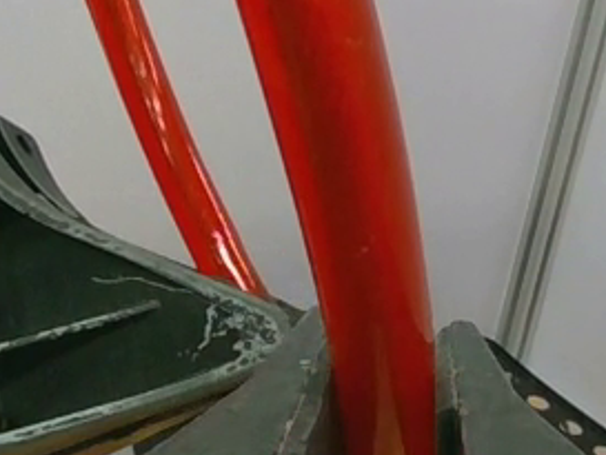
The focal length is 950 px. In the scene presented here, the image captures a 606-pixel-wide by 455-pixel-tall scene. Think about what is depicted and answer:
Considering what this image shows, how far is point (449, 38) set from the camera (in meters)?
0.85

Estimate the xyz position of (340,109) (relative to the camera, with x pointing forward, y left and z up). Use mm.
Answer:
(95, -4, 12)

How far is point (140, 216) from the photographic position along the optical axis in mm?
773

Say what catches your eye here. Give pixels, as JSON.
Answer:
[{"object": "cable", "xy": [322, 89]}]

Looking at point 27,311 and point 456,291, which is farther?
point 456,291

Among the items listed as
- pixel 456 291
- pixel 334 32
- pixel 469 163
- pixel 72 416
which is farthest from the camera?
pixel 456 291

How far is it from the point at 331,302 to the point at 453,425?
2.1 centimetres

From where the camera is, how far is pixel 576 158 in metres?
0.96

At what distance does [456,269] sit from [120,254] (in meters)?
0.76

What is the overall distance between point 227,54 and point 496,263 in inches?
15.79

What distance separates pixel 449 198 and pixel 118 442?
28.59 inches

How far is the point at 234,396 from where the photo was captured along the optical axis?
0.11 metres

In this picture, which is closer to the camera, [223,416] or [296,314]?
[223,416]

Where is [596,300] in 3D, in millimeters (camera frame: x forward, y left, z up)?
(956, -304, -76)

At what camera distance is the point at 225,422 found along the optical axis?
0.10 meters

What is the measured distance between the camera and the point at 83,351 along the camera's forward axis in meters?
0.23

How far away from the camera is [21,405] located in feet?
0.77

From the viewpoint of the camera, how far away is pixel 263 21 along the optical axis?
92 millimetres
